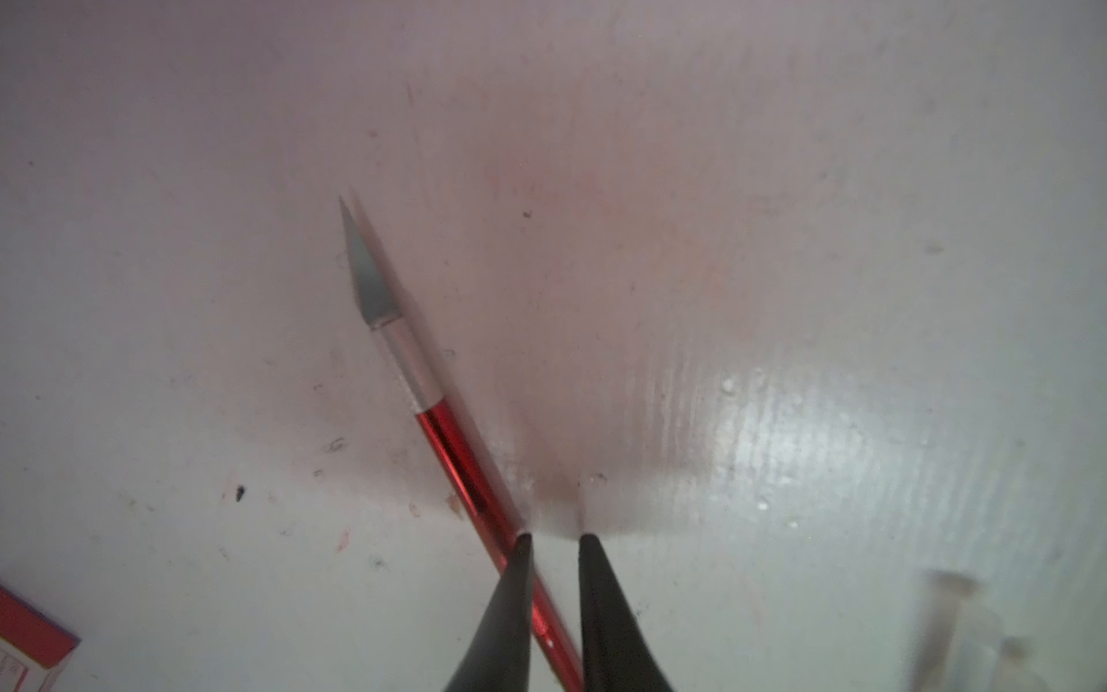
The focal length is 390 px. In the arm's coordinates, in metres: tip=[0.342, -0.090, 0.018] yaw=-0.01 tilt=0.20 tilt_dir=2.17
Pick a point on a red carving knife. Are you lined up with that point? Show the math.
Red carving knife: pixel (455, 443)
Spot straight below the gripper: (558, 537)
Error right in the picture ≈ -0.025 m
Error up in the picture ≈ 0.026 m
Picture right, in the arm's axes = (cos(yaw), sin(yaw)) = (cos(-0.01), sin(-0.01)) = (1.000, -0.010)
Picture up, in the arm's axes = (-sin(yaw), cos(yaw)) = (0.010, 1.000)
Move = error right × picture right + error up × picture up = -0.025 × (1.000, -0.010) + 0.026 × (0.010, 1.000) = (-0.025, 0.026) m
Goal = tip + move = (0.342, -0.090) + (-0.025, 0.026) = (0.317, -0.064) m
Distance to move = √((-0.025)² + 0.026²) = 0.036 m
Lined up (within 0.02 m)? 0.036 ≥ 0.02, so no
